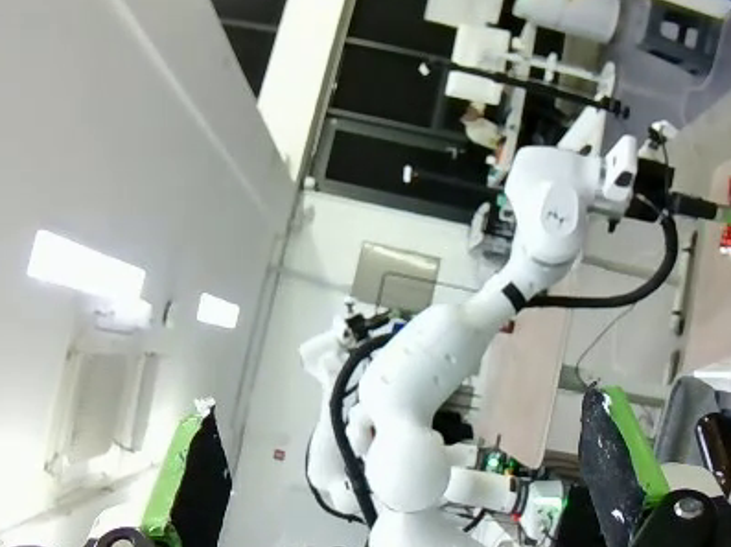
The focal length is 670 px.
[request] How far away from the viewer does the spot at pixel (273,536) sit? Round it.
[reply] approximately 513 centimetres
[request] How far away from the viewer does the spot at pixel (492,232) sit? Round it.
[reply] approximately 548 centimetres
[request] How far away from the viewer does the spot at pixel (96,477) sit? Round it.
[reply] approximately 292 centimetres
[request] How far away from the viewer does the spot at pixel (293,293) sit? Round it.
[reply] approximately 564 centimetres
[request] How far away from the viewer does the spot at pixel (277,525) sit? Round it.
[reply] approximately 515 centimetres
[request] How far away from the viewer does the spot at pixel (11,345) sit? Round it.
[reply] approximately 207 centimetres
